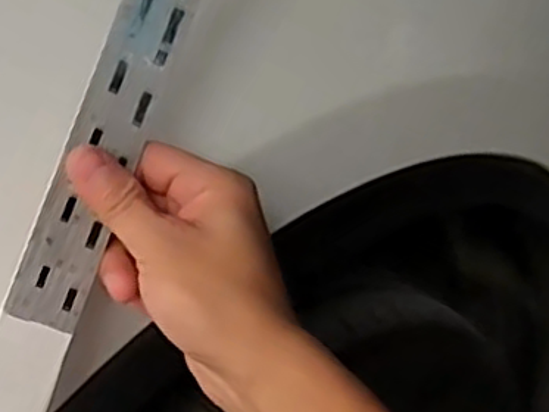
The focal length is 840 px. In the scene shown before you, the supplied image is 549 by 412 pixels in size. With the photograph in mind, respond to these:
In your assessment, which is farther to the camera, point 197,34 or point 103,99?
point 197,34

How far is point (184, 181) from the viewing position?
1.185 ft

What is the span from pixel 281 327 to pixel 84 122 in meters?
0.12

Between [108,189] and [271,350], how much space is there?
95mm

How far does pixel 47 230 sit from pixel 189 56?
4.80 inches

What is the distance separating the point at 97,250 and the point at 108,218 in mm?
20

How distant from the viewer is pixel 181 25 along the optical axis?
0.38m

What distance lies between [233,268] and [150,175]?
6.3 centimetres

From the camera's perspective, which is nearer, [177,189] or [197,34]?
[177,189]

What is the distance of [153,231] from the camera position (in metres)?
0.34

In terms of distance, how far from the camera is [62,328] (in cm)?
35.9

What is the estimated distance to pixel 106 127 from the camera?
363mm

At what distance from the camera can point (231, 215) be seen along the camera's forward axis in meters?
0.35

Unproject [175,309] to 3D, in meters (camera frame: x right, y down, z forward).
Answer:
(-0.039, 0.041, 0.334)

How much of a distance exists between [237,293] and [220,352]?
0.079 ft

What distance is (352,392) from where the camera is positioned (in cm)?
32.2

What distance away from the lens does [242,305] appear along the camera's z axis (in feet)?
1.08

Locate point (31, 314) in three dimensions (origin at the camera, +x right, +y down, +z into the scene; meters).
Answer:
(-0.102, 0.045, 0.353)

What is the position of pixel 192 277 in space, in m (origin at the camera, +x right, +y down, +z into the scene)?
(-0.032, 0.028, 0.332)

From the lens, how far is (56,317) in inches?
14.08
